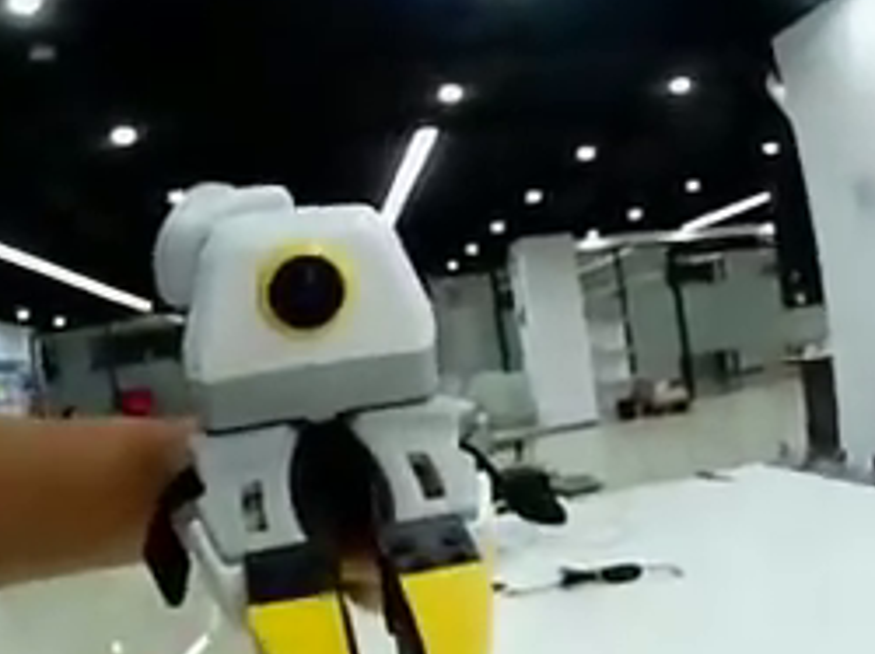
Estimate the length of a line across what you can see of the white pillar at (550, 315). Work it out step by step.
Physical span ≈ 145.2 cm
Endpoints: (541, 241), (565, 424)
Span in the image = √((565 - 541)² + (424 - 241)²) = 185 px
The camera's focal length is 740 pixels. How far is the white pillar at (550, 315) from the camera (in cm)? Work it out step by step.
Distance from the camera = focal length · physical span / span in the image = 740 · 145.2 / 185 = 580.8 cm
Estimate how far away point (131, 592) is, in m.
4.417
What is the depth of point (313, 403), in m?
0.228
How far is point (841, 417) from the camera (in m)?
3.098
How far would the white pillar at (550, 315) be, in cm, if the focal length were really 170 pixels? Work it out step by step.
Distance from the camera = focal length · physical span / span in the image = 170 · 145.2 / 185 = 133.4 cm
